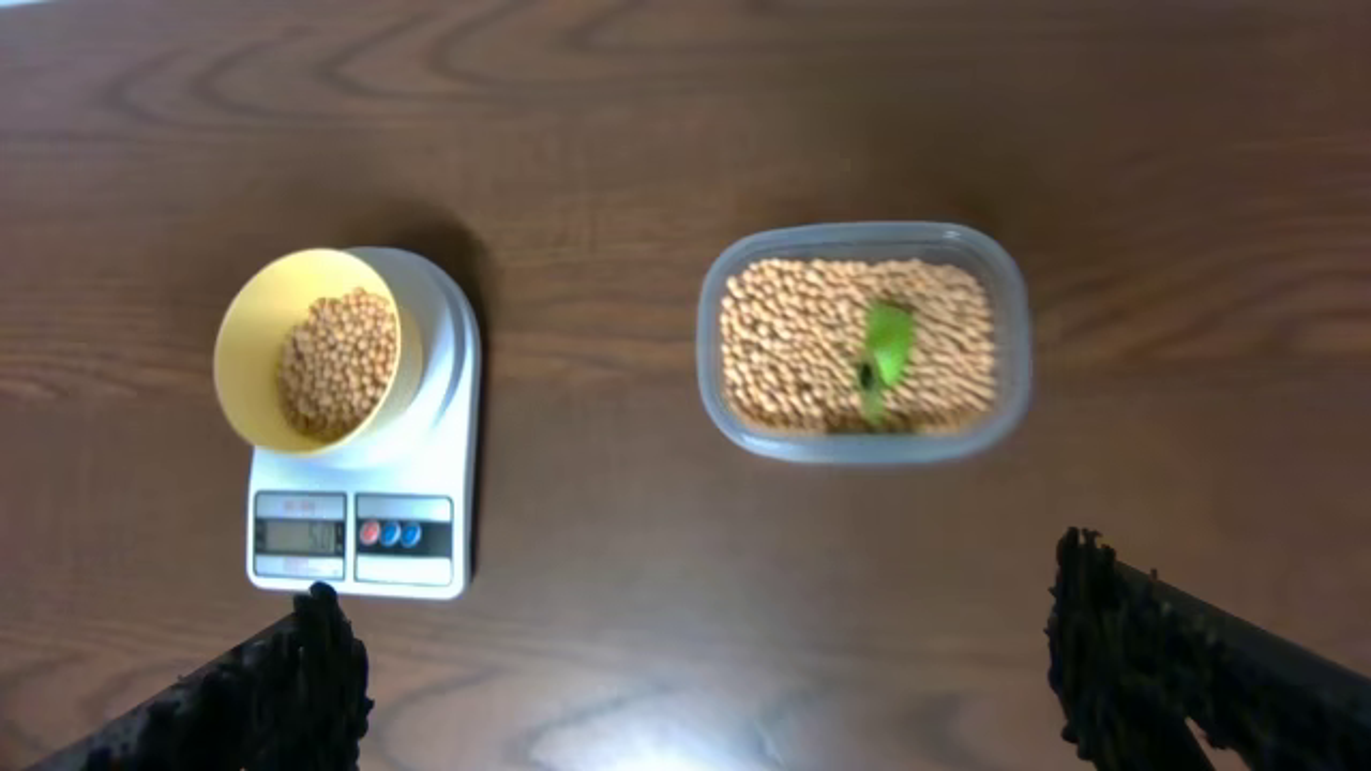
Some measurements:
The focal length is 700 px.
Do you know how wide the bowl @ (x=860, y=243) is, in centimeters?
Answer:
16.2 centimeters
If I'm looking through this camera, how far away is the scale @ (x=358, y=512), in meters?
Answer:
0.437 meters
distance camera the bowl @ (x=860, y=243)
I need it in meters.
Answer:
0.361 meters
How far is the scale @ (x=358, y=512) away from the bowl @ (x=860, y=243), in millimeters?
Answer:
343 millimeters
